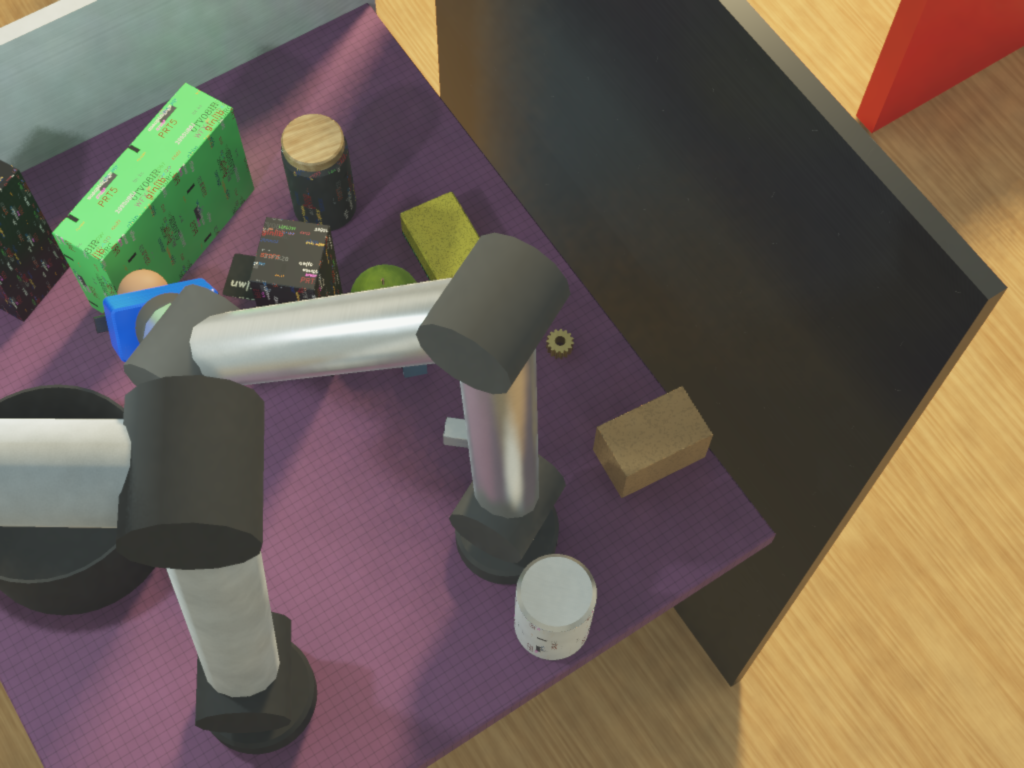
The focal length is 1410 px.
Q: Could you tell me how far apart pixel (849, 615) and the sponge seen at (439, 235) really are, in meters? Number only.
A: 1.13
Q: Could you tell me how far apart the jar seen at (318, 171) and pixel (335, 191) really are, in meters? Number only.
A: 0.04
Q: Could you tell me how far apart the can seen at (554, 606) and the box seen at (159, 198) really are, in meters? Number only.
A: 0.57
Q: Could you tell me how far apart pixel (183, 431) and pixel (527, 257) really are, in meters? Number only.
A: 0.29
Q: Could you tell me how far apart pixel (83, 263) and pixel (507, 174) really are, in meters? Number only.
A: 0.68
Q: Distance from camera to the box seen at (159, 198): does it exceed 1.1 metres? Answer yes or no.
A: yes
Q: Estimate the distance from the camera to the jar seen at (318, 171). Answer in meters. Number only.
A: 1.47
